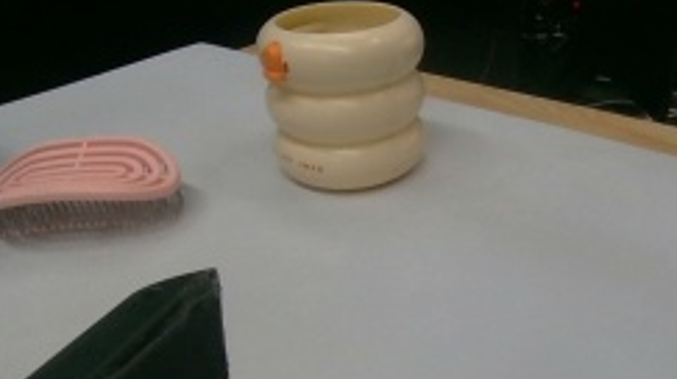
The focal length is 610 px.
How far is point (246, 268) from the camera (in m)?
0.33
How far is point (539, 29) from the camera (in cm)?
181.5
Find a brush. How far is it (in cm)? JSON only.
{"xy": [68, 179], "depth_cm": 35.0}
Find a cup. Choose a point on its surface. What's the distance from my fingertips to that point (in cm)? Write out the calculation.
Where the fingertips would meet: pixel (467, 304), depth ≈ 11.2 cm
Cup: pixel (344, 96), depth ≈ 35.3 cm
Ahead = object depth - fingertip depth = 35.3 - 11.2 = 24.1 cm
Right of the fingertips ≈ -5.3 cm
Down from the fingertips ≈ -10.7 cm
Distance = sqrt(ahead^2 + right^2 + down^2) = sqrt(24.1^2 + (-5.3)^2 + (-10.7)^2) = 26.9 cm
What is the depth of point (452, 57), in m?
1.64
